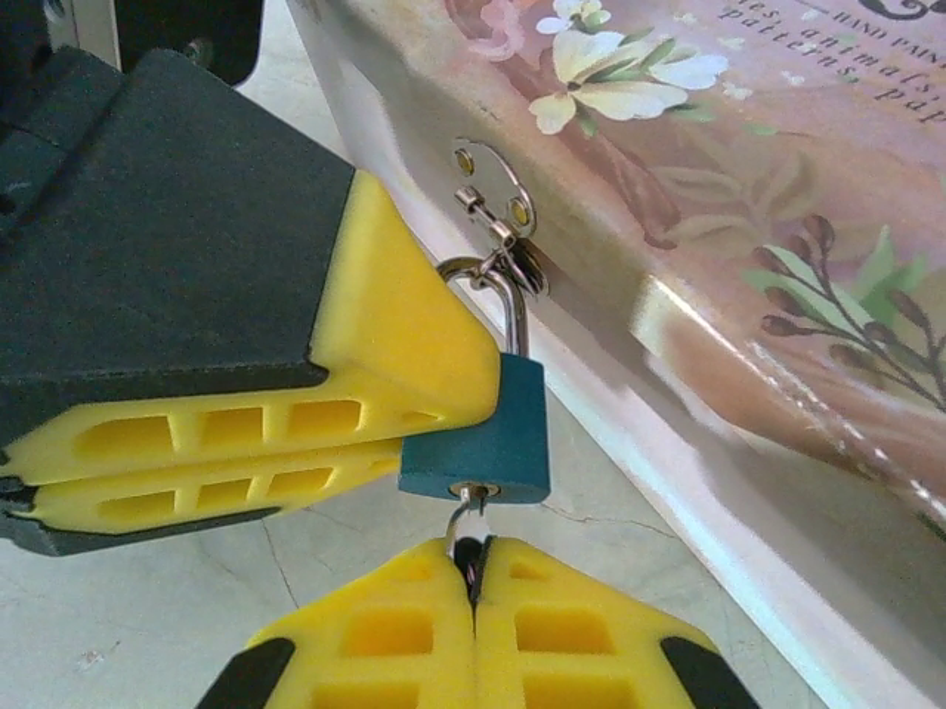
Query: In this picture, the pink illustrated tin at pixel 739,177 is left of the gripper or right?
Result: For the pink illustrated tin at pixel 739,177, it's right.
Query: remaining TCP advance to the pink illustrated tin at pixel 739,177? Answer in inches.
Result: The pink illustrated tin at pixel 739,177 is 0.6in ahead.
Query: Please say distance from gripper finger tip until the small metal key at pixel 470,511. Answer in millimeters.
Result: Close to 11mm.
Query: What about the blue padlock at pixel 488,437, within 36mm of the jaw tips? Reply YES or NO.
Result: YES
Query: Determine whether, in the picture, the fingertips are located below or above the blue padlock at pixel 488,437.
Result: The fingertips appear below the blue padlock at pixel 488,437 in the picture.
